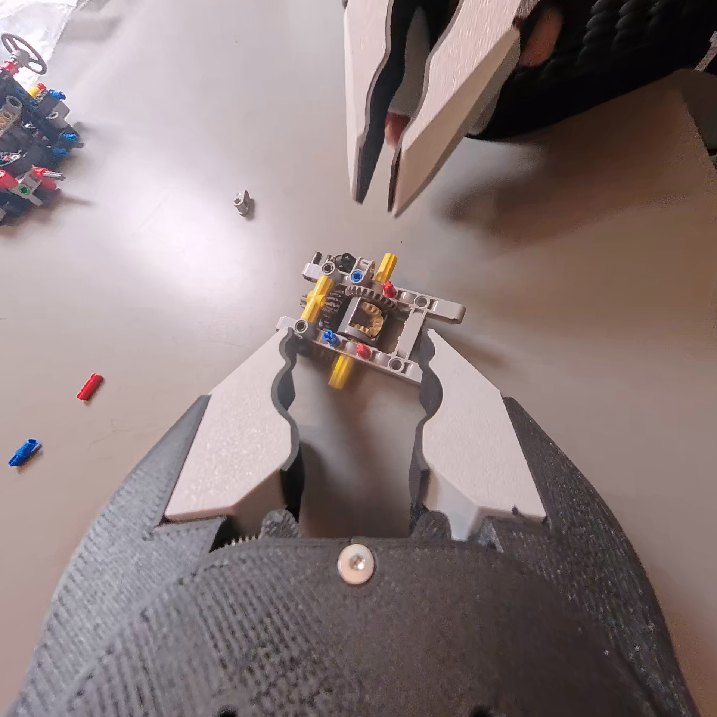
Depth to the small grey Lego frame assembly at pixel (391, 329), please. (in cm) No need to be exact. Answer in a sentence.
The small grey Lego frame assembly at pixel (391, 329) appears at a camera distance of 16 cm.

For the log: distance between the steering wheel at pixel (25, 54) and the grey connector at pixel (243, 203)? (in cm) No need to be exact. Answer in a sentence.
The 3D distance between the steering wheel at pixel (25, 54) and the grey connector at pixel (243, 203) comes to 20 cm.

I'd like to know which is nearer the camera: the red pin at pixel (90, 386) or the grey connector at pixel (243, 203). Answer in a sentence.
When the red pin at pixel (90, 386) and the grey connector at pixel (243, 203) are compared by distance to the camera, the closer is the red pin.

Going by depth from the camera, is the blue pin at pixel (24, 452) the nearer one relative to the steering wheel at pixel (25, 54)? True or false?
True.

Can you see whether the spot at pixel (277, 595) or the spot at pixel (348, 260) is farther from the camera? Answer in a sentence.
Of the spot at pixel (277, 595) and the spot at pixel (348, 260), the one with the larger depth is the spot at pixel (348, 260).

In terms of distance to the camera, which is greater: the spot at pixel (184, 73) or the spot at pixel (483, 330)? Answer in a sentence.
Between the spot at pixel (184, 73) and the spot at pixel (483, 330), the greater distance from the camera belongs to the spot at pixel (184, 73).

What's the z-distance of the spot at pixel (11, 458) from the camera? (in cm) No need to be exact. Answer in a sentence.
The scene depth at the spot at pixel (11, 458) is 16 cm.

